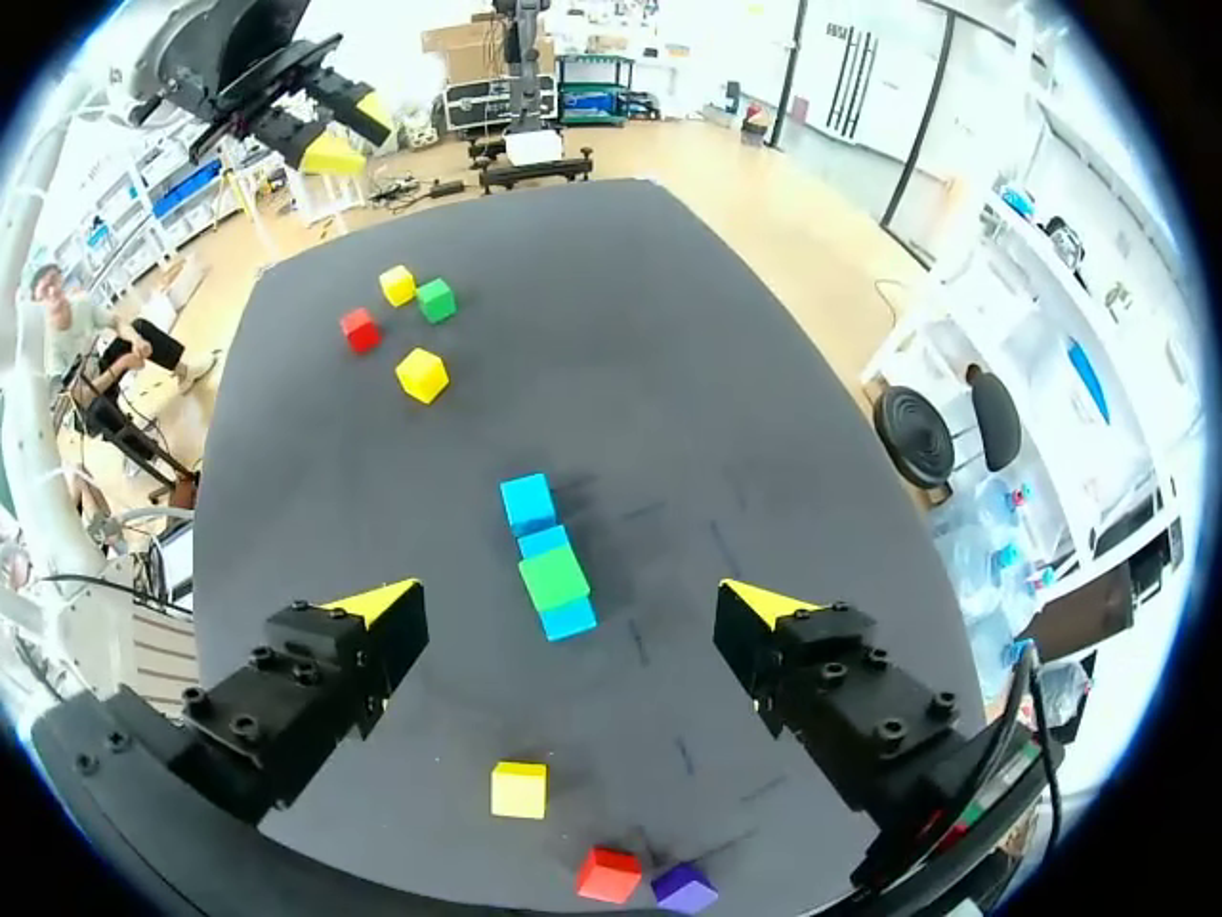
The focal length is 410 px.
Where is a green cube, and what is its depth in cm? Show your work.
Position in the image: (554, 577)
Opposite edges: (528, 588), (580, 569)
Size in pixels = sqrt((580 - 528)^2 + (588 - 569)^2) = 55 px
True size ≈ 2.9 cm
Depth = focal length * true size / size in pixels = 410 * 2.9 / 55 = 21.6 cm
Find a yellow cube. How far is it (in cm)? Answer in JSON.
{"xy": [422, 373], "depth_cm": 30.9}
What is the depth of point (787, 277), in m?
1.693
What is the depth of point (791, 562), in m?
0.268
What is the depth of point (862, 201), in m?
2.294
